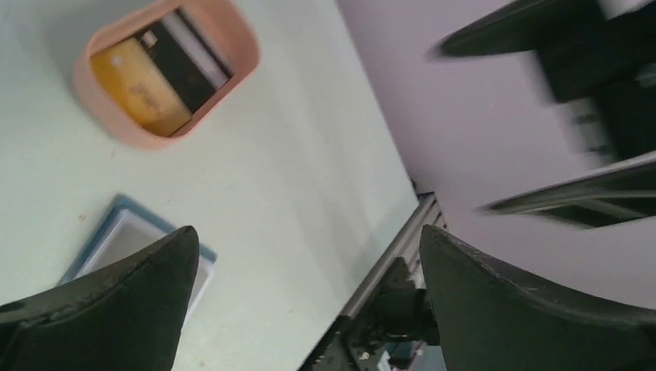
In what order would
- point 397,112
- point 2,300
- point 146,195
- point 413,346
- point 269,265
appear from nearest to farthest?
point 2,300 → point 146,195 → point 269,265 → point 413,346 → point 397,112

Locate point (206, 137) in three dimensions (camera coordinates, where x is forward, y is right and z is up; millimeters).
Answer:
(384, -125, 50)

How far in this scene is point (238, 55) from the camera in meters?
0.419

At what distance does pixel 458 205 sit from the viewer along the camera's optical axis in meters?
0.772

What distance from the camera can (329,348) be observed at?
1.497ft

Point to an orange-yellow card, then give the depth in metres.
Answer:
(134, 85), 0.326 metres

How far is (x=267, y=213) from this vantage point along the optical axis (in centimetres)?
42.7

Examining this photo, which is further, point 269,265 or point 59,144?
point 269,265

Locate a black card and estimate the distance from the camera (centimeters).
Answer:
[183, 58], 37.6 centimeters

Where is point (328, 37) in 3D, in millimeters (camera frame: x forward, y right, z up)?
(603, 0, 235)

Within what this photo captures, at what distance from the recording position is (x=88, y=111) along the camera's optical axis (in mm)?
300

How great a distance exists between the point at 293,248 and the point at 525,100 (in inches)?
18.13

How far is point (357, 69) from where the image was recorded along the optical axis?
655 mm

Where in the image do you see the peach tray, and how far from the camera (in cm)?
[227, 19], 40.5 cm

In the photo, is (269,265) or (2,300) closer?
(2,300)

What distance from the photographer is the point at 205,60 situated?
0.399 m

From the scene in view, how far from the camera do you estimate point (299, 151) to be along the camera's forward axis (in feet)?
1.616

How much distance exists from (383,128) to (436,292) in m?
0.572

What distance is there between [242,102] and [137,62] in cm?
12.3

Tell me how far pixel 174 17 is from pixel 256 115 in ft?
0.433
